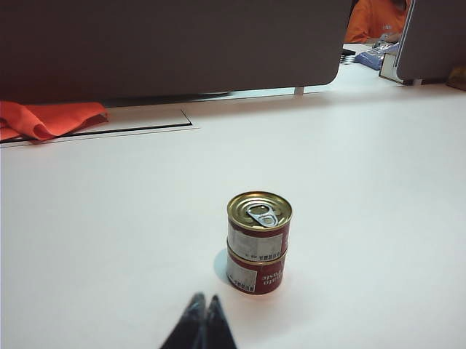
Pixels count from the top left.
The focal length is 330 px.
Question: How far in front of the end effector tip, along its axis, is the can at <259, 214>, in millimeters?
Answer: 153

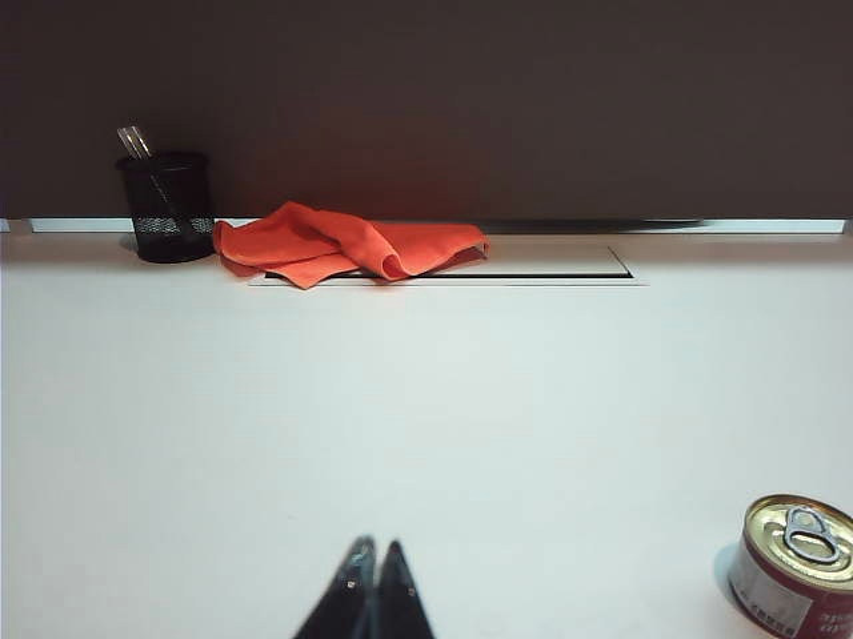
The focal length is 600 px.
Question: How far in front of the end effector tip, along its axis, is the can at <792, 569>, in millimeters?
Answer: 106

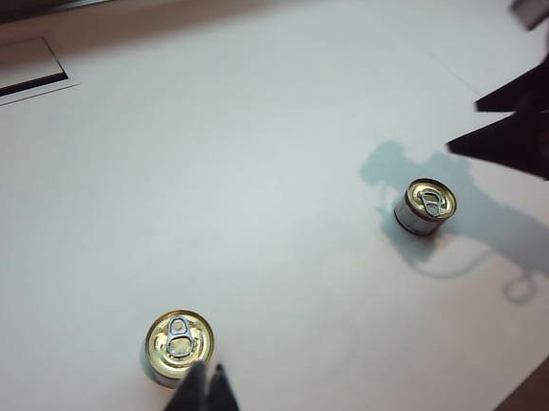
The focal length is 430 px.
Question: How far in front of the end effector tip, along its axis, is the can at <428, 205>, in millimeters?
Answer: 348

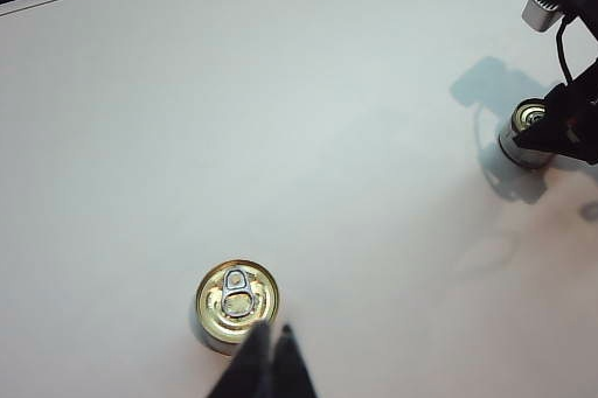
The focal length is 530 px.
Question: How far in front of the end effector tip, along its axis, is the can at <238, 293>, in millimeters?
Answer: 164

